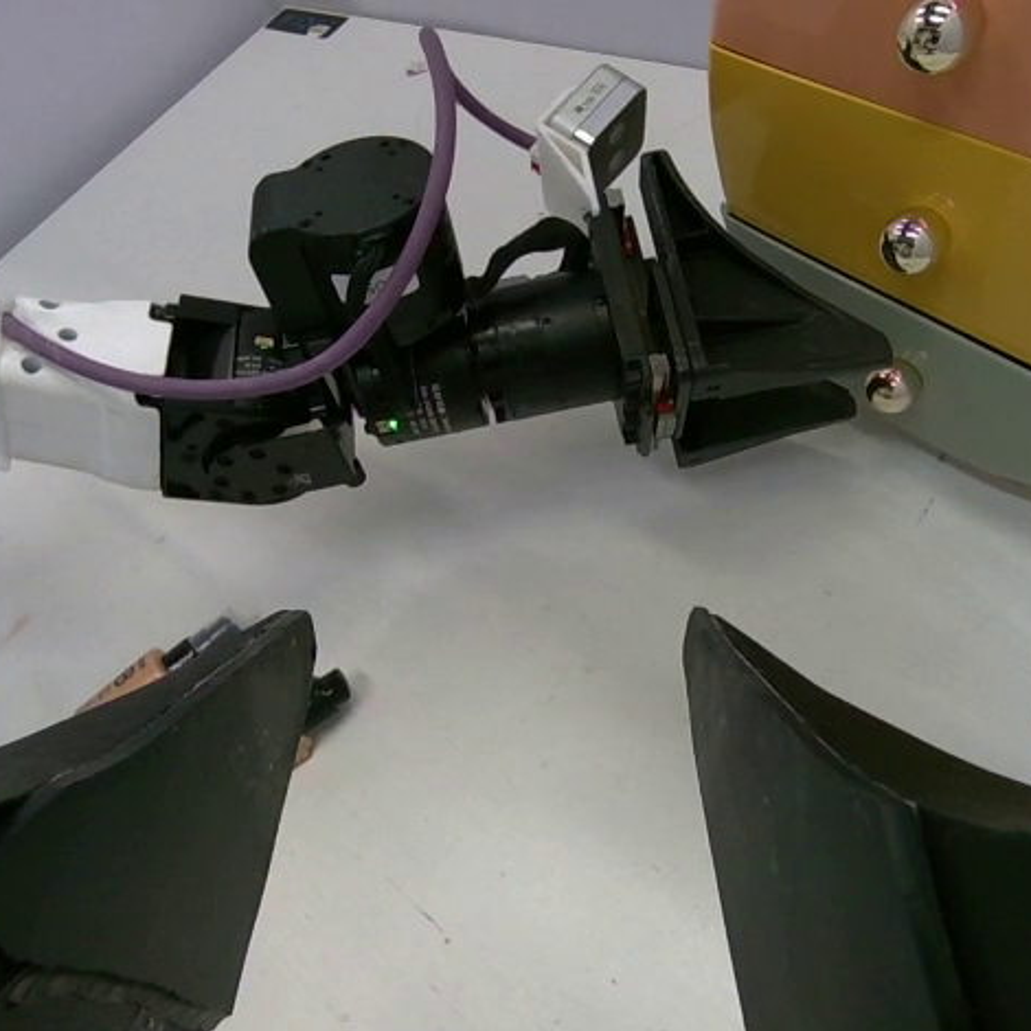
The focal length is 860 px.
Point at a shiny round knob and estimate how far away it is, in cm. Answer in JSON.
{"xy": [939, 31], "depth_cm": 24.0}
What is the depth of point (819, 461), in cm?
42.3
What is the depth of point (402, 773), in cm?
40.4
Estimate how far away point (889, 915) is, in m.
0.067
